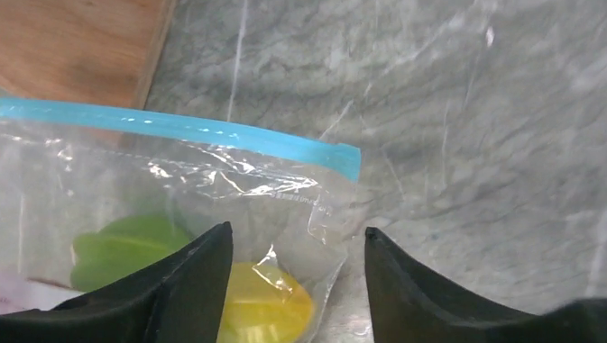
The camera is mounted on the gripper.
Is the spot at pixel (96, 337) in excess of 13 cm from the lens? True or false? False
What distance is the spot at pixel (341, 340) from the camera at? Around 24.4 cm
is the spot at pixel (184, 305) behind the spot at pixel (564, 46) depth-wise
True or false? False
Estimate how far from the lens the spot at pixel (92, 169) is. Around 31.6 cm
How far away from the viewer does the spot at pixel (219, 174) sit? Around 27.4 cm
